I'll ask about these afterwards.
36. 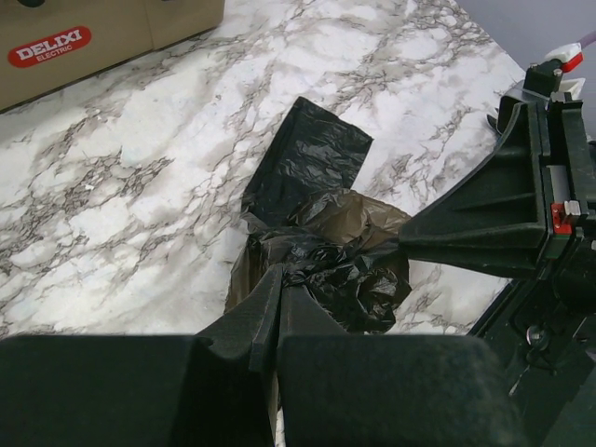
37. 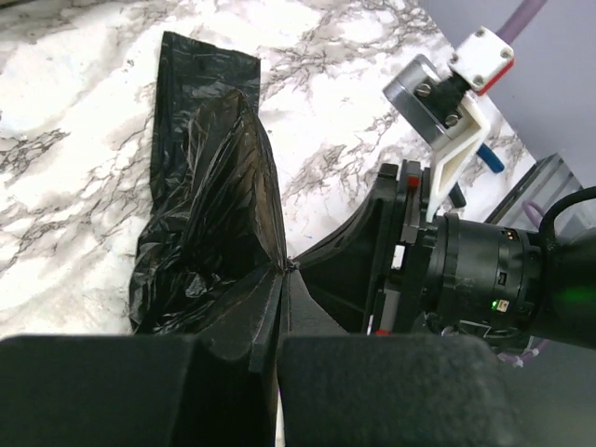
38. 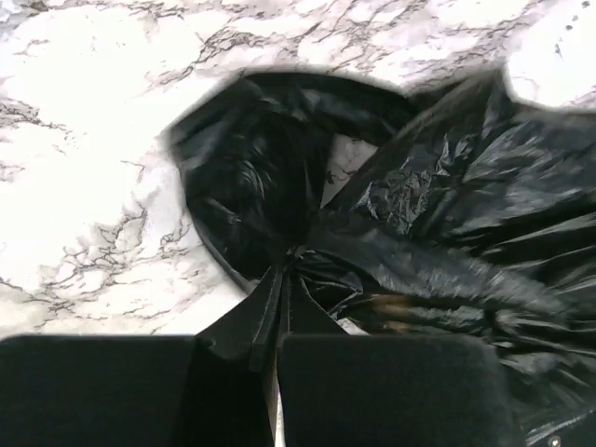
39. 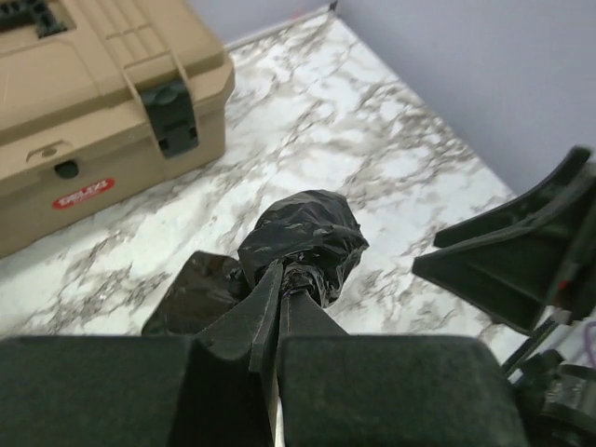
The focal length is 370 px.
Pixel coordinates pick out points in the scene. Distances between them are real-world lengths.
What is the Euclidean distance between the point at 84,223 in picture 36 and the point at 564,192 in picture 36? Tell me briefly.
That's roughly 0.410 m.
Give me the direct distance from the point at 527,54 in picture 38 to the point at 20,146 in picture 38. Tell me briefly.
Estimated: 0.338 m.
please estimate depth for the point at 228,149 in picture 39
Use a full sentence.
The camera is 0.607 m from the point at 228,149 in picture 39.
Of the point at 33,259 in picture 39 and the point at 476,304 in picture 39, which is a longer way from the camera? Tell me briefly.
The point at 33,259 in picture 39 is the farther one.
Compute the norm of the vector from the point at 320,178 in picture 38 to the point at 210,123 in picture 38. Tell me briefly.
About 0.079 m.
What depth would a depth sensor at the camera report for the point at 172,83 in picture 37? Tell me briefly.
The point at 172,83 in picture 37 sits about 0.403 m away.
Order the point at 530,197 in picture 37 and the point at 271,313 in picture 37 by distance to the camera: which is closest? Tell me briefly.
The closer one is the point at 271,313 in picture 37.
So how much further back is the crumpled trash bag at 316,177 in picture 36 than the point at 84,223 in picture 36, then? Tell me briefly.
Something like 0.060 m.
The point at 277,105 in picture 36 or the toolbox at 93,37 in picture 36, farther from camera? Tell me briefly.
That would be the point at 277,105 in picture 36.
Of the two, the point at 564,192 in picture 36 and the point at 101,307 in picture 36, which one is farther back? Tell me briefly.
The point at 101,307 in picture 36 is deeper.
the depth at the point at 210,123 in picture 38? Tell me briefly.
The point at 210,123 in picture 38 sits about 0.226 m away.
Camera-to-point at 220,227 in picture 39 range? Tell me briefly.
Approximately 0.549 m.
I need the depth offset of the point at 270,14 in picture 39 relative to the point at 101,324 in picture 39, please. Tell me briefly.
It's 0.242 m farther away.
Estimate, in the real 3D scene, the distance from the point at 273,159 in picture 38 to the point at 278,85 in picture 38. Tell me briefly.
approx 0.047 m
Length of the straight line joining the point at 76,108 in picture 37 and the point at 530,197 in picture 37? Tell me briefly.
About 0.631 m.
